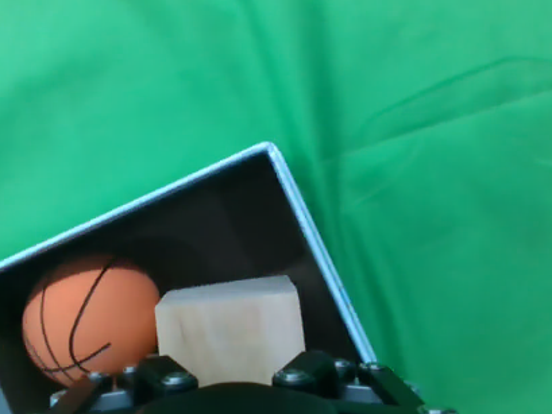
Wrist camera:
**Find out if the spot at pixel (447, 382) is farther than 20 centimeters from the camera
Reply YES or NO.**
YES

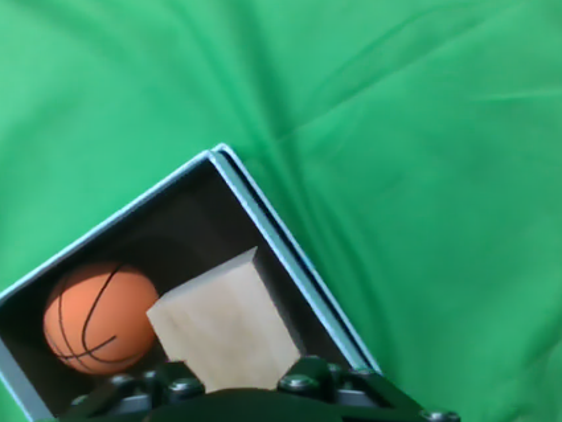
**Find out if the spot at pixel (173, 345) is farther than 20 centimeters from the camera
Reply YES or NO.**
YES

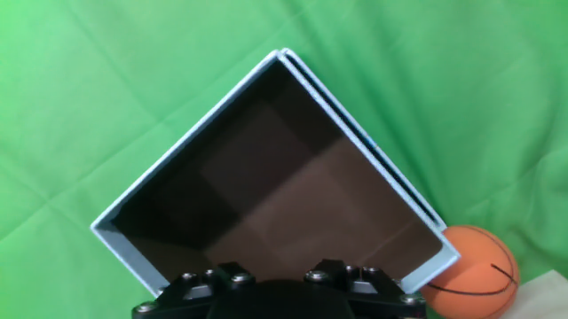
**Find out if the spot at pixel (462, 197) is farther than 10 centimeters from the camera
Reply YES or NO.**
YES

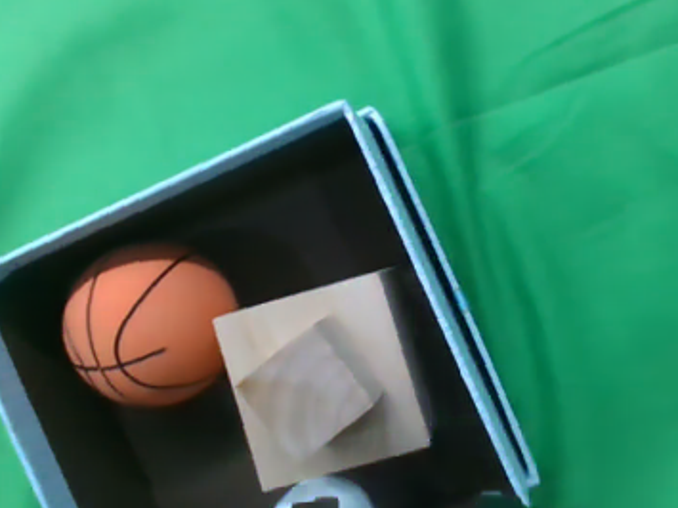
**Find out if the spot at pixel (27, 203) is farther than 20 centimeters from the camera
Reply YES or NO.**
YES

